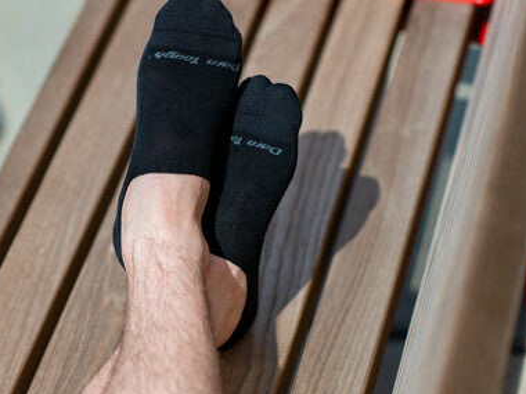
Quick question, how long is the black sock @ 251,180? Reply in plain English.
Estimated 0.25 m.
